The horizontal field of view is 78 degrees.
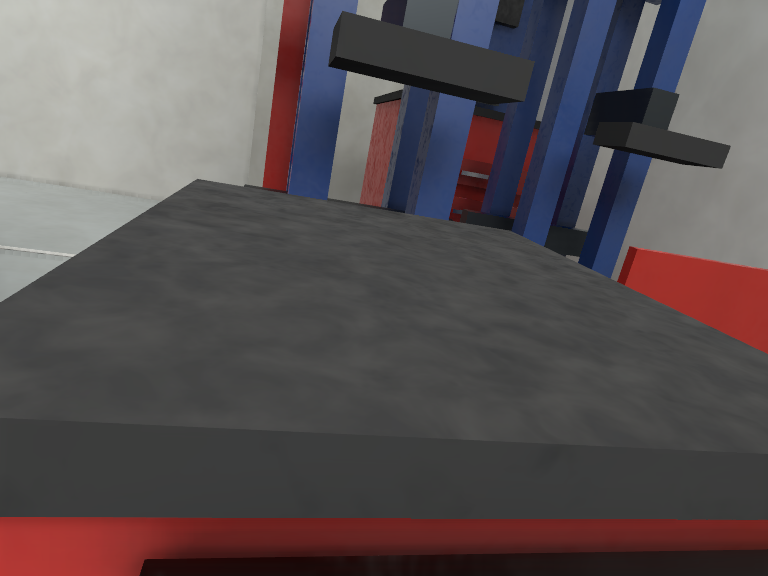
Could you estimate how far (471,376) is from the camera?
25.1 centimetres

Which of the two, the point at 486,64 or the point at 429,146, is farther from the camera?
the point at 429,146

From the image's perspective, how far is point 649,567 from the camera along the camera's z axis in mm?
228

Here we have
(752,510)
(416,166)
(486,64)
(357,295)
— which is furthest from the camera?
(416,166)

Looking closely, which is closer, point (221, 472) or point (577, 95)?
point (221, 472)

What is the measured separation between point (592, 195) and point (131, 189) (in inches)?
143.08

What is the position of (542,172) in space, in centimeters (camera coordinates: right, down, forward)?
(58.5, -42.6, 175.5)

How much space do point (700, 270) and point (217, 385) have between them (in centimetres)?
135.7

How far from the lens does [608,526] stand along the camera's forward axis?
0.256 m

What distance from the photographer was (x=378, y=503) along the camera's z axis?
19.5 cm

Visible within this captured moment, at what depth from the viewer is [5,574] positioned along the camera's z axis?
195 millimetres

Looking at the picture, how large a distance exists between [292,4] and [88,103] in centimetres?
308.0

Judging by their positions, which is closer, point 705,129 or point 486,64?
point 486,64

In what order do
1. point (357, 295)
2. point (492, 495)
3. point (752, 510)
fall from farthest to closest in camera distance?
point (357, 295) > point (752, 510) > point (492, 495)

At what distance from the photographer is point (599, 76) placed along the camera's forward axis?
2033mm

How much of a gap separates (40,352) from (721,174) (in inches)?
112.82

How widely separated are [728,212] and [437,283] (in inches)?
97.95

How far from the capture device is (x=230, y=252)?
1.264 feet

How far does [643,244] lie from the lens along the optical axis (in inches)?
109.37

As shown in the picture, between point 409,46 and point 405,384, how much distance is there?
759 millimetres

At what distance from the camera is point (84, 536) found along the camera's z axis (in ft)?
0.644

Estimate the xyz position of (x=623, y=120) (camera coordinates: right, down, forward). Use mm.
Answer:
(809, -566, 1607)

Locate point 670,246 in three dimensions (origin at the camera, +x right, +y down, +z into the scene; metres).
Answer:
(1.560, -0.226, 2.589)
